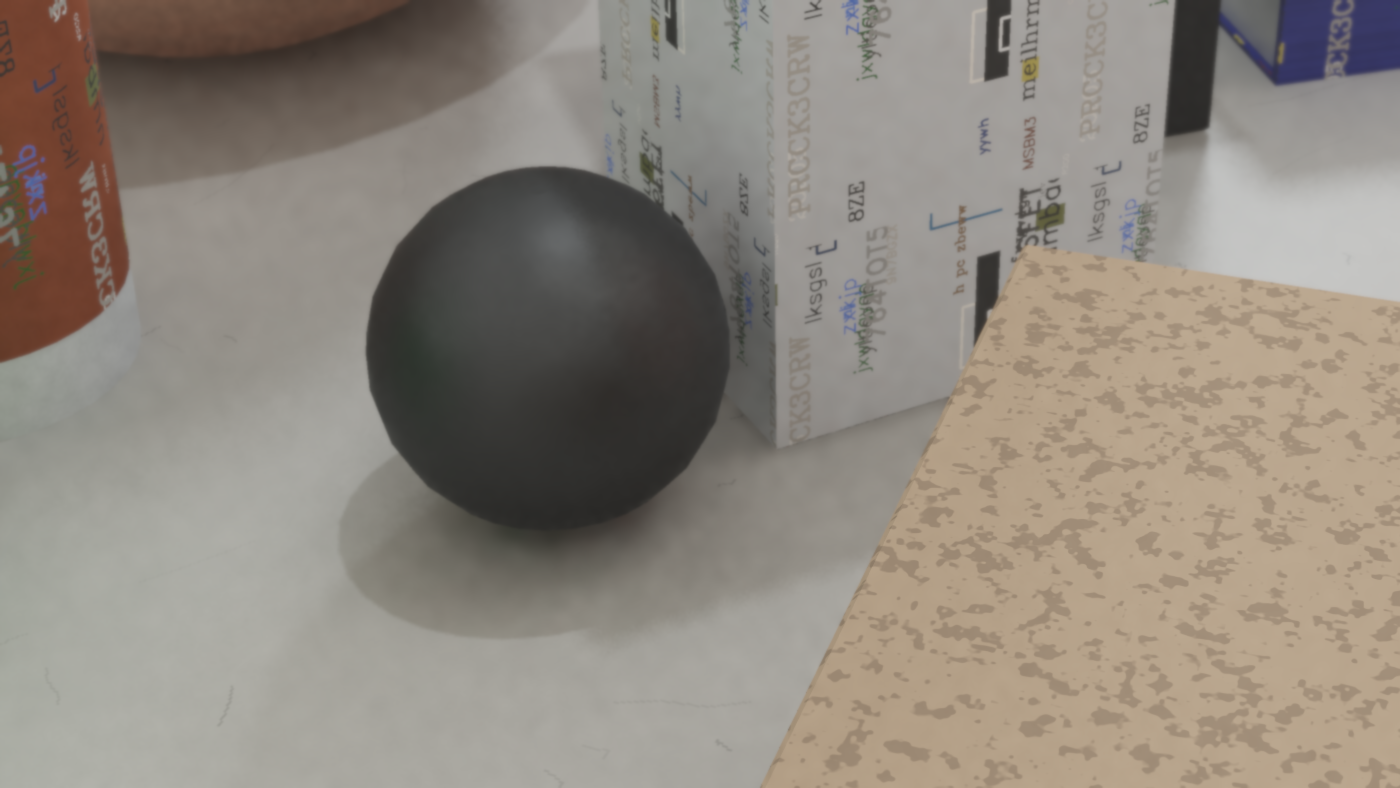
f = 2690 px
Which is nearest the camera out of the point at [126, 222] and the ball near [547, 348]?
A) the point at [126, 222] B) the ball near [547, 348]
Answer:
B
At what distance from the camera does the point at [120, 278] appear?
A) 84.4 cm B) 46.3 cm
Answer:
B
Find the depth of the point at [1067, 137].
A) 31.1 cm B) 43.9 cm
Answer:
B
